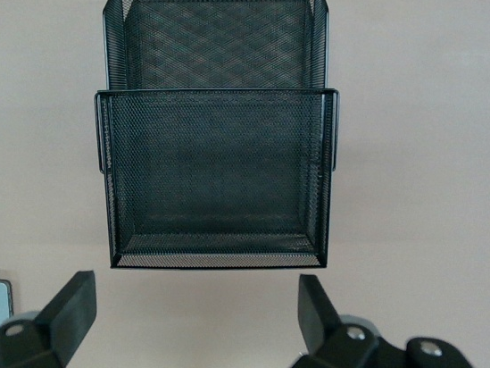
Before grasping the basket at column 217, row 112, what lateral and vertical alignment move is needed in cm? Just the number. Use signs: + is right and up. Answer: +0.6, +8.1
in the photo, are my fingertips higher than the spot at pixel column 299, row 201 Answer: no
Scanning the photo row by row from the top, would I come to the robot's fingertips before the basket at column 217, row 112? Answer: no
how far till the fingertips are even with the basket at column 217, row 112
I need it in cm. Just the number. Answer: 35.8
